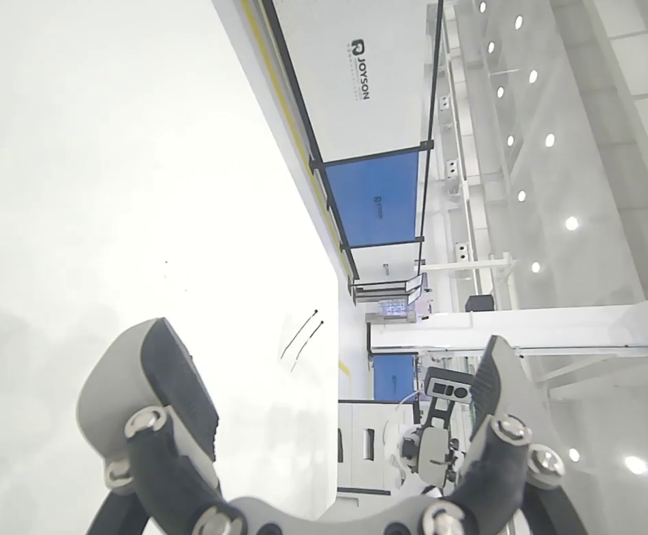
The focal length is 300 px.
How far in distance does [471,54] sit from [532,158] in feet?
6.666

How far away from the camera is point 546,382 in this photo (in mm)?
3607

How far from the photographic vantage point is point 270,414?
0.386 meters

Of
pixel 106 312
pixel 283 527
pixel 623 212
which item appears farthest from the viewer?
pixel 623 212

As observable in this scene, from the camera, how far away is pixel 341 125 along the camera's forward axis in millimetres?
1814

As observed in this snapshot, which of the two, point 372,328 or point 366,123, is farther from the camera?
point 372,328

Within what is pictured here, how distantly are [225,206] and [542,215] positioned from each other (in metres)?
4.675

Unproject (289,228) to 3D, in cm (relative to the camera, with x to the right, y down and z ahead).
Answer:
(-5.6, -6.0, 51.8)

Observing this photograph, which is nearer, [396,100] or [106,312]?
[106,312]

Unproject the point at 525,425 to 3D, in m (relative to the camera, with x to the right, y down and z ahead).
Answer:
(0.055, 0.043, 0.076)

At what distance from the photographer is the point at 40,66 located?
164mm

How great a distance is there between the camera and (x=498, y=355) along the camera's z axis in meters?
0.100

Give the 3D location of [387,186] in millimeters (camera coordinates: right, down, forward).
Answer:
(433, -522, 2118)

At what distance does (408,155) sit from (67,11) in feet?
6.381

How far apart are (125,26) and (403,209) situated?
215.6 cm

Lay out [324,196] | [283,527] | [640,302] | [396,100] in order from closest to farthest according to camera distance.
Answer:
[283,527] → [396,100] → [324,196] → [640,302]

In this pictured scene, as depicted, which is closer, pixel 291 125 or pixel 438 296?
pixel 291 125

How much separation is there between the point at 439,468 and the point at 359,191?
1995 mm

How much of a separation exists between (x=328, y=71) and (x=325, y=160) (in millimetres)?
487

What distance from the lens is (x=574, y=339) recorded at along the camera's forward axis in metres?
2.649

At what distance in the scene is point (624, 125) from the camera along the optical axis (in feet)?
10.861

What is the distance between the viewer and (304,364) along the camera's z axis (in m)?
0.527

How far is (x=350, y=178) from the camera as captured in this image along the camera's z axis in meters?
2.112
